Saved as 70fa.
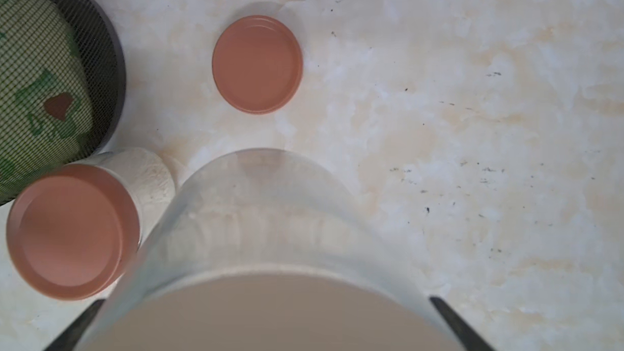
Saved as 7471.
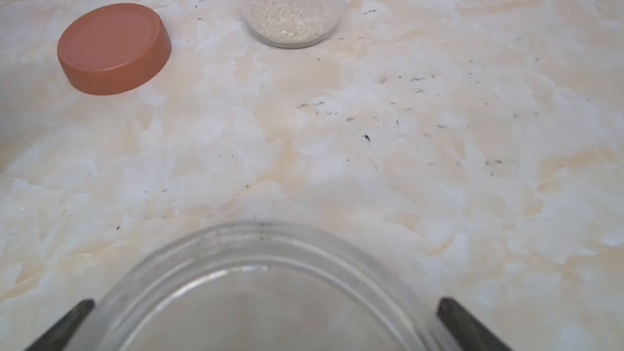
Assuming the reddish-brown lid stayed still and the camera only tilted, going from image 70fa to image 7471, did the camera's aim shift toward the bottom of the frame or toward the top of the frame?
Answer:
toward the bottom of the frame
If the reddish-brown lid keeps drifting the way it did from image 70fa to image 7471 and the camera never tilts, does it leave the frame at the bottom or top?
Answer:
top
